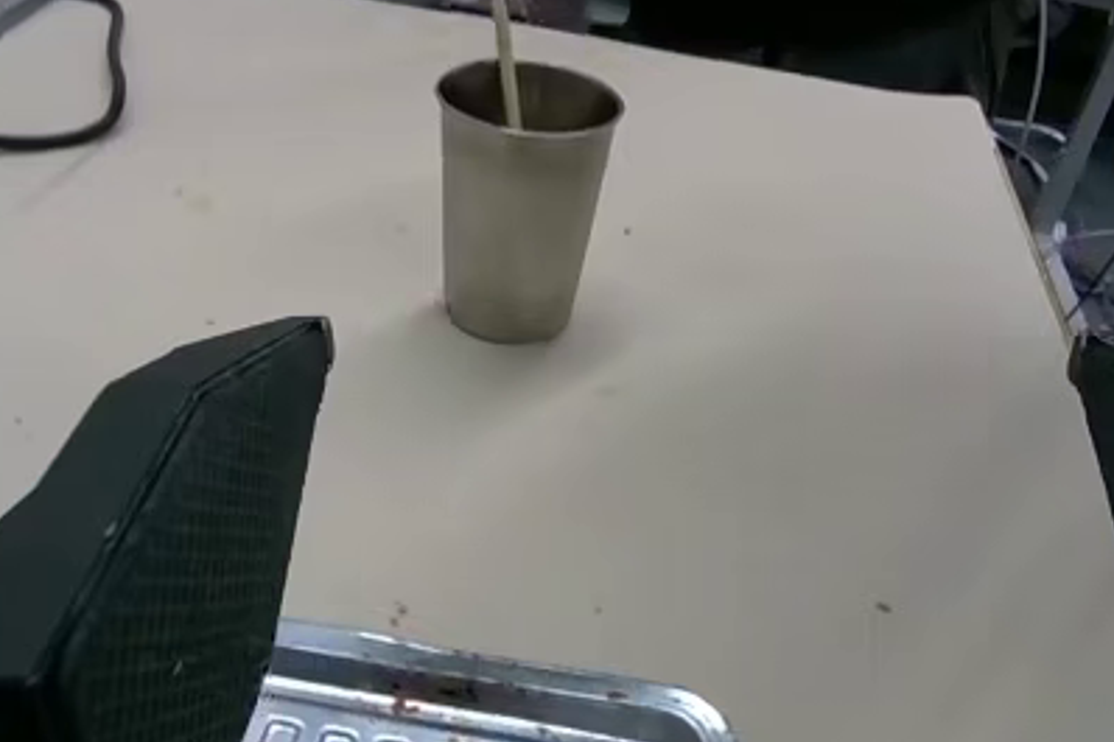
Does a 2 centimetres opening suffice to grasp the cup across its width? Reply YES or NO. NO.
What would a ruler say the cup is, lengthwise? No need to be exact. 11 centimetres.
Range to the cup? No need to be exact. 37 centimetres.
